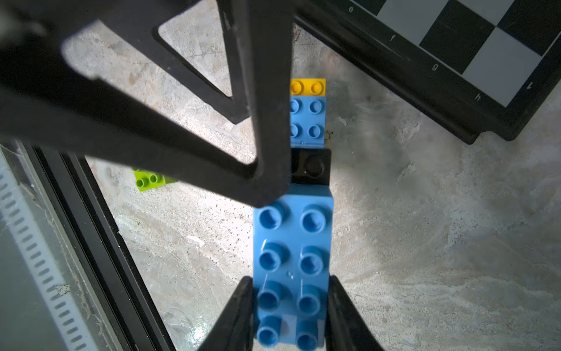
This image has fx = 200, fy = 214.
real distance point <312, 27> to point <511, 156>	226 millimeters
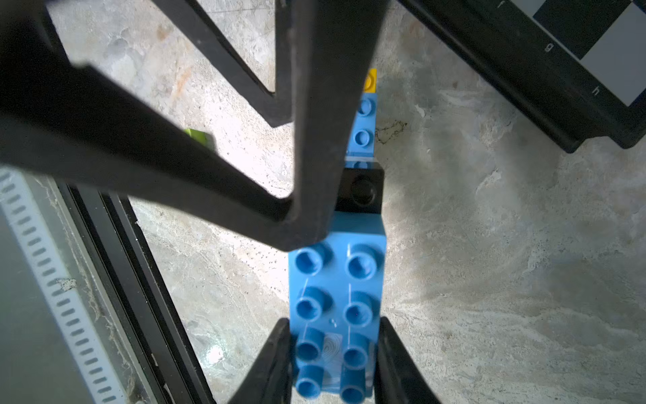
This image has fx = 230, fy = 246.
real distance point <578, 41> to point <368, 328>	207 millimeters
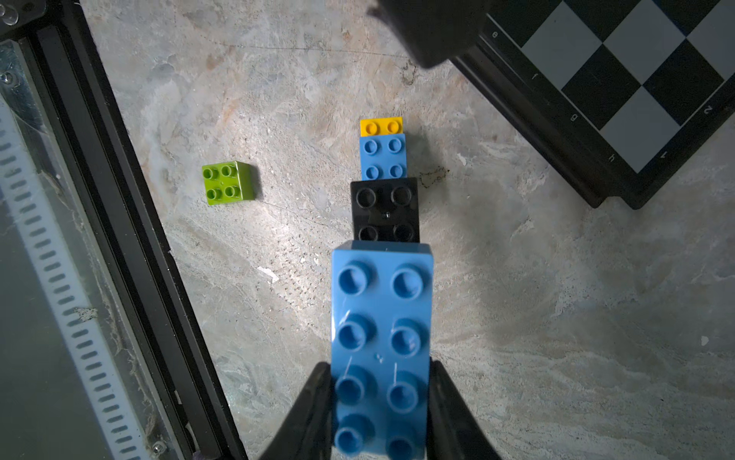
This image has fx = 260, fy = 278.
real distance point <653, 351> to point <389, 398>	324 millimeters
